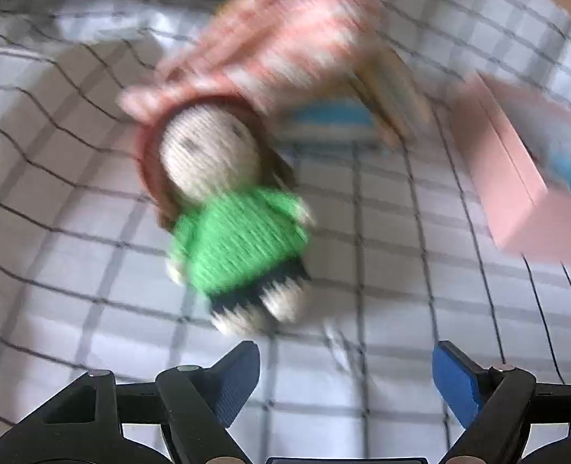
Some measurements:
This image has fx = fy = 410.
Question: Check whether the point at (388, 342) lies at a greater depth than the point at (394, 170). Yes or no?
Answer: no

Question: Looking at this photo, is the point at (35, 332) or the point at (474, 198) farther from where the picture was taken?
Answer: the point at (474, 198)

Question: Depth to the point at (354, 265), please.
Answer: roughly 24.7 cm

